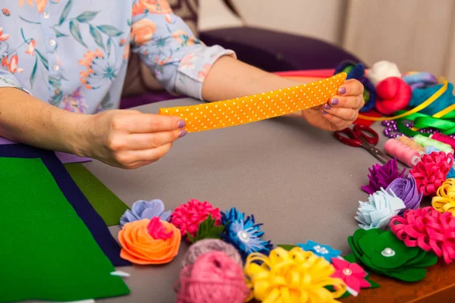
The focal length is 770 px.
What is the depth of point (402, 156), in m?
0.991
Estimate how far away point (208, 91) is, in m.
1.120
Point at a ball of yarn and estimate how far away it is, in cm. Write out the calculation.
Pixel: (211, 248)
Endpoints: (186, 251), (236, 250)
Apparent span = sqrt((236 - 186)^2 + (251 - 250)^2) = 50 px
True span: about 4.7 cm
Depth = focal length * true span / apparent span = 770 * 4.7 / 50 = 72.4 cm
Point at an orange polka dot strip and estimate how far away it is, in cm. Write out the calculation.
Pixel: (256, 106)
Endpoints: (159, 114), (343, 82)
Apparent span = sqrt((343 - 159)^2 + (114 - 82)^2) = 187 px
True span: about 21.8 cm
Depth = focal length * true span / apparent span = 770 * 21.8 / 187 = 89.8 cm
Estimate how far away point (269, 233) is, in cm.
83.0
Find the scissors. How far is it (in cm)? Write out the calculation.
Pixel: (362, 140)
Endpoints: (338, 130), (389, 157)
Apparent span = sqrt((389 - 338)^2 + (157 - 130)^2) = 58 px
True span: about 7.9 cm
Depth = focal length * true span / apparent span = 770 * 7.9 / 58 = 104.9 cm
